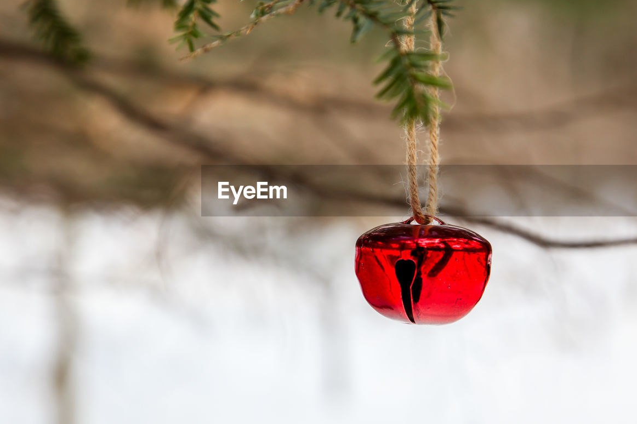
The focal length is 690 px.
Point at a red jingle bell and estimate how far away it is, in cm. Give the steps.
Location: (422, 271)
Endpoints: (356, 267), (488, 274)
Size in pixels = sqrt((488 - 356)^2 + (274 - 267)^2) = 132 px
Physical size ≈ 3.9 cm
Depth = focal length * physical size / size in pixels = 690 * 3.9 / 132 = 20.4 cm
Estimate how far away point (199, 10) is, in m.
0.202
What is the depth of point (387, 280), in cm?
20.4
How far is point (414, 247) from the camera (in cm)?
20.1
